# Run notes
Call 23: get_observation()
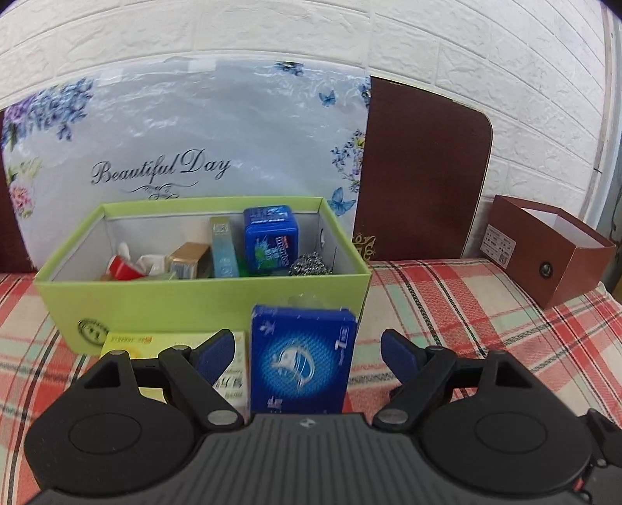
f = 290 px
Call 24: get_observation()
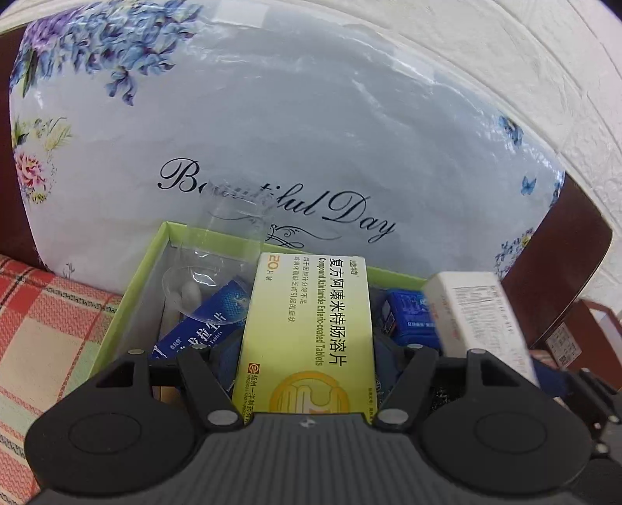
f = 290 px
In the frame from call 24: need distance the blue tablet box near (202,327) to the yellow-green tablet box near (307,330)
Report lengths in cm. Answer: Roughly 7 centimeters in a straight line.
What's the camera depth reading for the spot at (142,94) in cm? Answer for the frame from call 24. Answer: Somewhere near 14 centimeters.
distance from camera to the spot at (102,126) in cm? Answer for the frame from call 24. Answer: It's 14 centimeters away.
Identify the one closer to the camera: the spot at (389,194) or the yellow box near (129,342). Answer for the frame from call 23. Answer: The yellow box near (129,342) is nearer the lens.
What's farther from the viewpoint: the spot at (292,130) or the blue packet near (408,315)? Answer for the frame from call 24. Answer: That would be the blue packet near (408,315).
